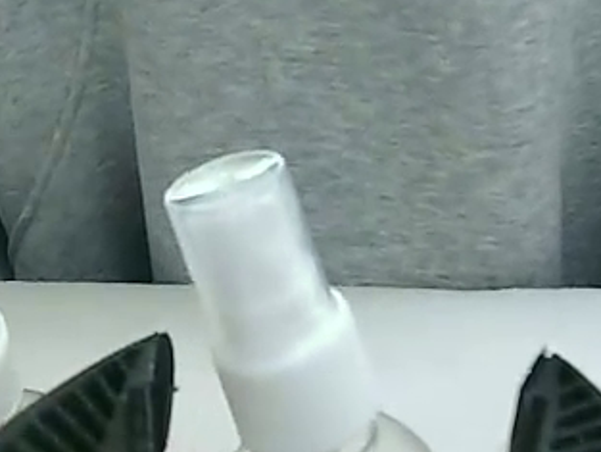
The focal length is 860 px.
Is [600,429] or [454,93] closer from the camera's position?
[600,429]

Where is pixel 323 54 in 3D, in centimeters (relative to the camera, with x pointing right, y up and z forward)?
(0.8, 5.9, 29.8)

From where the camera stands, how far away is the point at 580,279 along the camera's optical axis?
35.2cm

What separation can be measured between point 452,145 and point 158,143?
11.5 cm

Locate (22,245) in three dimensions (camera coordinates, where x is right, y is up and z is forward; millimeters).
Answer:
(-140, -10, 425)

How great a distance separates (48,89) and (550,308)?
22.0cm

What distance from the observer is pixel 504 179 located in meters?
0.309

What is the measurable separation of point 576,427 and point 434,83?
0.659ft

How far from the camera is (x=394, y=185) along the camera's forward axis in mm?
316

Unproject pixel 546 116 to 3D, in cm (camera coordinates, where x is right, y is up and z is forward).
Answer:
(8.4, 3.8, 30.4)

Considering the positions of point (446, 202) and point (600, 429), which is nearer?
point (600, 429)

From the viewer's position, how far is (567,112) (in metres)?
0.312

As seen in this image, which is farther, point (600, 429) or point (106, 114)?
point (106, 114)

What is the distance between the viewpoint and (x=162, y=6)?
0.308 meters

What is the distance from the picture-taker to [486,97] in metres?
0.295

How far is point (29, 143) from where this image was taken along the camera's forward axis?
0.387 meters

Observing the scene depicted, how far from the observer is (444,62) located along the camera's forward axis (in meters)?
0.291

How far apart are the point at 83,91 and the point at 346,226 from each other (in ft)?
0.413

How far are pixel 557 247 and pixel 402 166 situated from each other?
6.9 cm

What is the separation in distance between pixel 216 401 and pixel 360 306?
6.6 centimetres

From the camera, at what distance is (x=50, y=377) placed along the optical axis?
0.318 metres
